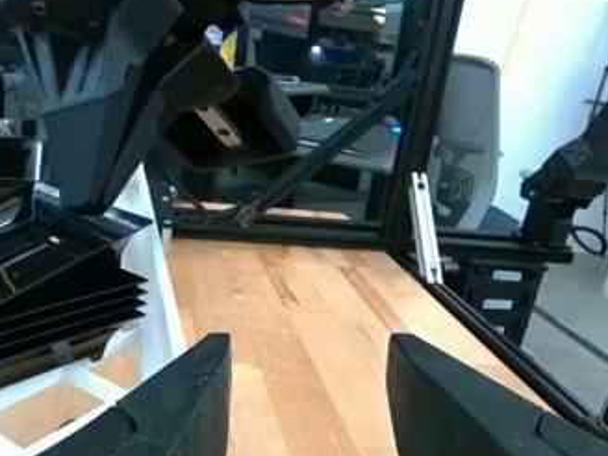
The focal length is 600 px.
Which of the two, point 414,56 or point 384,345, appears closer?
point 384,345

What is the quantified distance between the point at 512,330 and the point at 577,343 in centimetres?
191.8

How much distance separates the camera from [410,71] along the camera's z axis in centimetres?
80.0

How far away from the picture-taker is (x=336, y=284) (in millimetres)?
683

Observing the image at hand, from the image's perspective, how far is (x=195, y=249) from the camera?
2.342 ft

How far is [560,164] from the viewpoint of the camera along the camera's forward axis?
87.0 cm

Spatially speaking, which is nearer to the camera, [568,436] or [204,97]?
[568,436]

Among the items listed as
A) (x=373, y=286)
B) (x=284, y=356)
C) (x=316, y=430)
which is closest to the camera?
(x=316, y=430)

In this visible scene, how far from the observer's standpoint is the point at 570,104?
3.51m

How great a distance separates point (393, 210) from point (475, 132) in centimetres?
131.9

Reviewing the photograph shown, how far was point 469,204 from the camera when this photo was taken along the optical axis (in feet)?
7.07

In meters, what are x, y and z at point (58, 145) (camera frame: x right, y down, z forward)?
(-0.079, -0.026, 0.187)

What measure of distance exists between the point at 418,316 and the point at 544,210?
14.77 inches

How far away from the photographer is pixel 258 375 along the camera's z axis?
0.46 meters

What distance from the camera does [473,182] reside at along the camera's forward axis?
6.951 ft

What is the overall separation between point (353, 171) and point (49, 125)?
929 mm

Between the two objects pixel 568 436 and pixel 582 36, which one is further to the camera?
pixel 582 36

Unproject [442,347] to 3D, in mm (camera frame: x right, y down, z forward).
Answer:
(128, 113, 570)

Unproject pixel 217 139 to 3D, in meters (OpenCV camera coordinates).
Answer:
(-0.040, -0.041, 0.278)

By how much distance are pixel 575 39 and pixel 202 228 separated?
3.29 meters

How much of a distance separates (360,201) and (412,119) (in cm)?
30.5

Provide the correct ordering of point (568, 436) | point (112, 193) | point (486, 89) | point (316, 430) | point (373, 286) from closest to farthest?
point (568, 436)
point (112, 193)
point (316, 430)
point (373, 286)
point (486, 89)

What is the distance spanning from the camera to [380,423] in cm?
42.7
